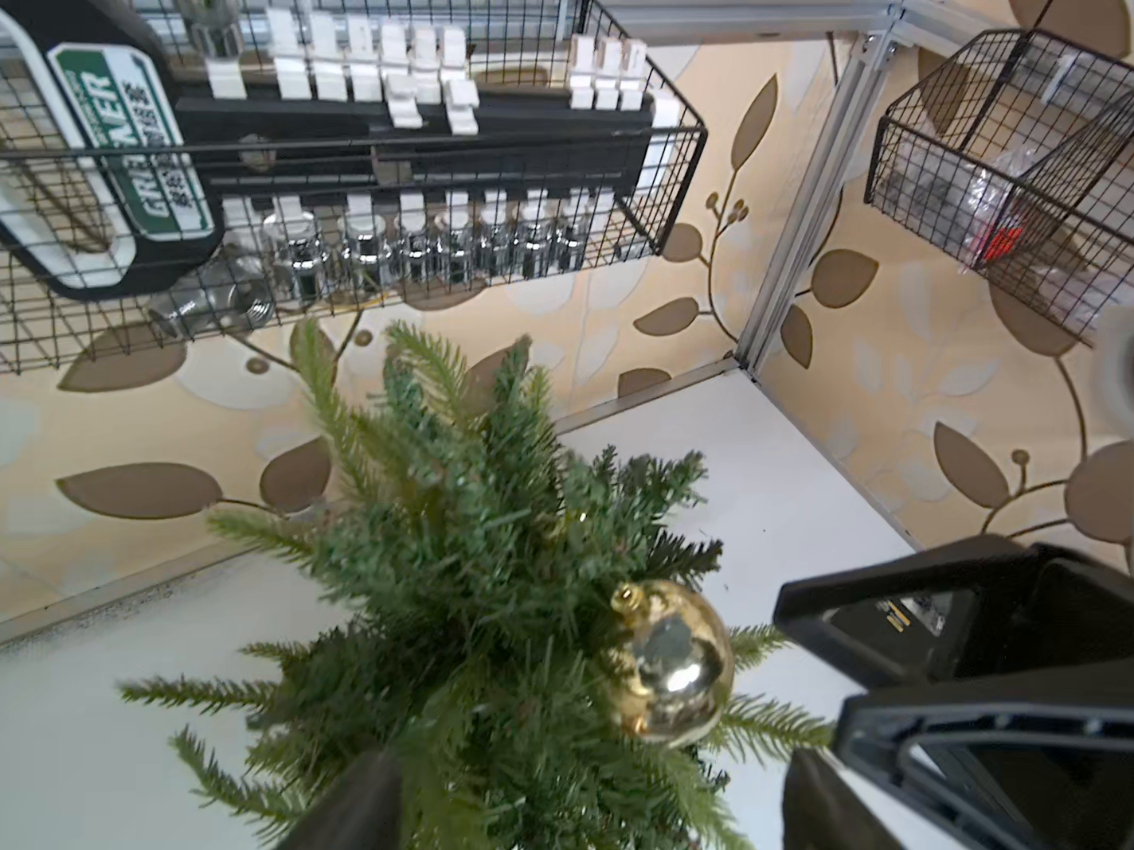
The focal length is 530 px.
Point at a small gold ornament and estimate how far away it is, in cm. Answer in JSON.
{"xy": [671, 661], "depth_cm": 19.0}
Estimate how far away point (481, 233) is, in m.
0.30
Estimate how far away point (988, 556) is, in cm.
16.6
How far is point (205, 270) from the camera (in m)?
0.25
